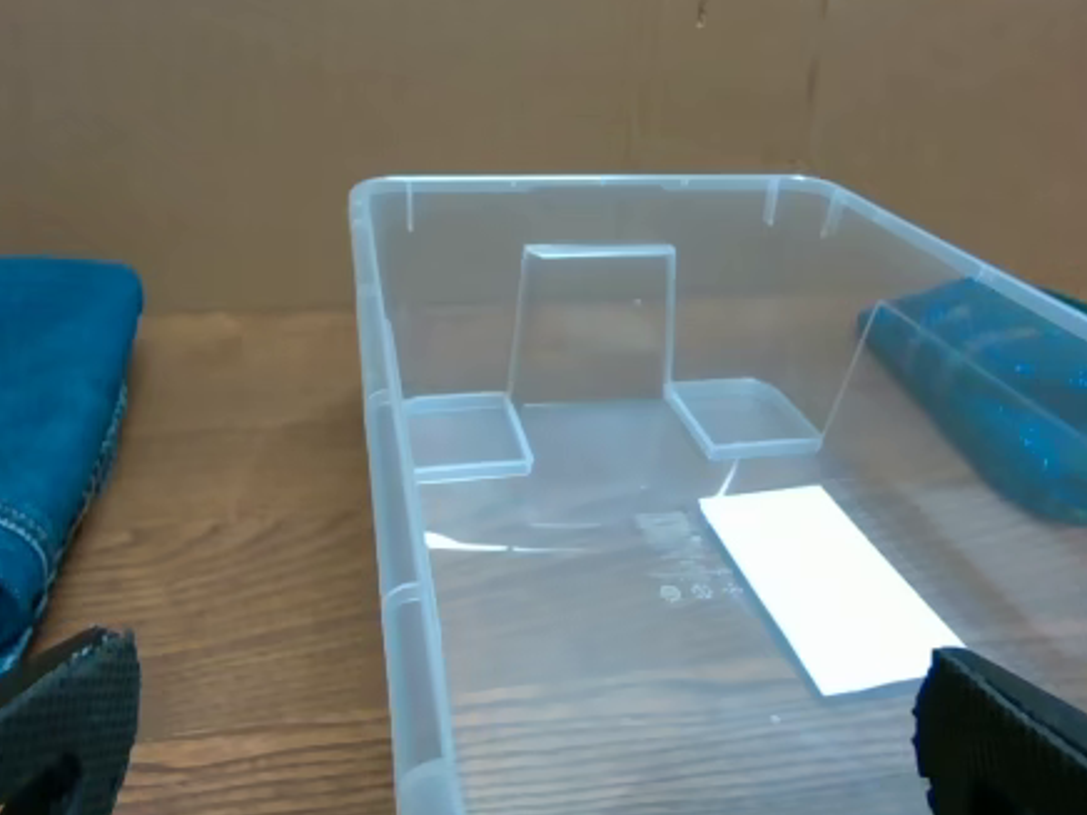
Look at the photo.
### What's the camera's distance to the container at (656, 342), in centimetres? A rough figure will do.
49

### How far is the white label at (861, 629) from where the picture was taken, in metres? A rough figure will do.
0.34

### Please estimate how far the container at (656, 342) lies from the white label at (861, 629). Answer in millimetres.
205

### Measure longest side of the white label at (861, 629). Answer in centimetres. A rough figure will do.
12

